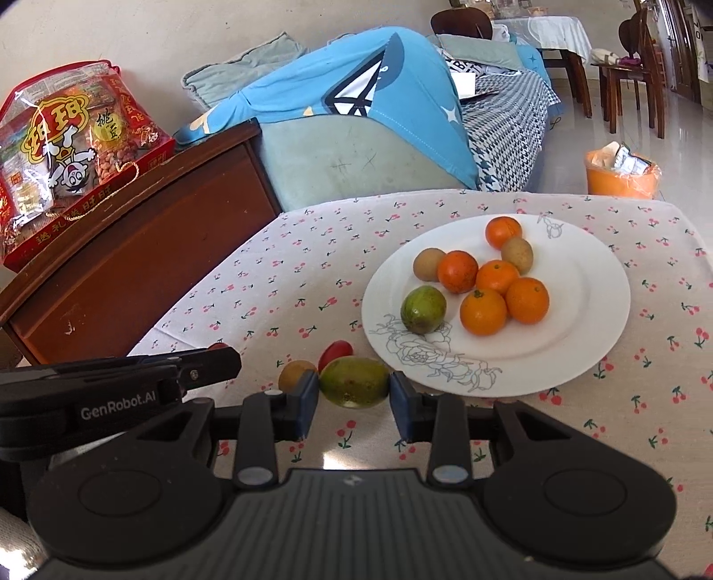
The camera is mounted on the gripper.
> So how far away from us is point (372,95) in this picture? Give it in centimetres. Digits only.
34.0
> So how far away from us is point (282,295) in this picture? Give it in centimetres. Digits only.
32.8
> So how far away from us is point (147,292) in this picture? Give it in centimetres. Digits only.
37.2
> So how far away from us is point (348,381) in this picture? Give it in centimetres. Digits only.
13.3
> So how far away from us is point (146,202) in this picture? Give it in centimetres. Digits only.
35.5
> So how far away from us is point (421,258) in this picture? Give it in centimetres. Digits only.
25.6
